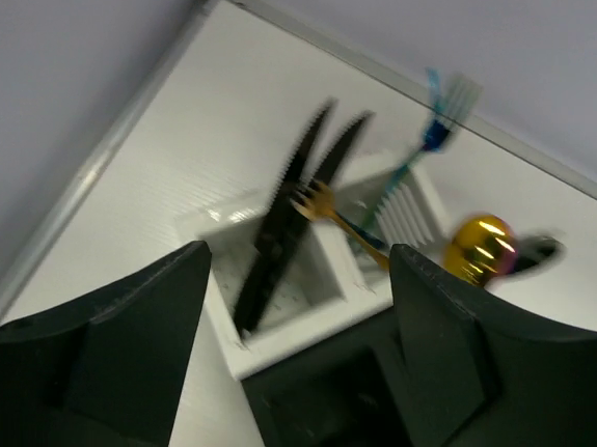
**Sweeping a sheet leftward across the whole view, which ends up covered first: the gold fork at (334, 217) or the gold spoon at (484, 245)?
Options: the gold spoon | the gold fork**
the gold spoon

**Suppose a hand presses on the camera-view right side of the gold spoon at (484, 245) and shoves it sideways; will the gold spoon at (484, 245) go toward the gripper or away from the gripper?
Options: away from the gripper | toward the gripper**
toward the gripper

**Scanning the image like a line of Arabic text, which would you come to first, the gold fork at (334, 217) or the blue fork at (443, 116)?
Options: the blue fork | the gold fork**
the blue fork

**Sliding a ruler held flat across the picture from its top edge downward, which of the gold spoon at (484, 245) or the blue fork at (443, 116) does the ruler reach first?
Options: the gold spoon | the blue fork**
the blue fork

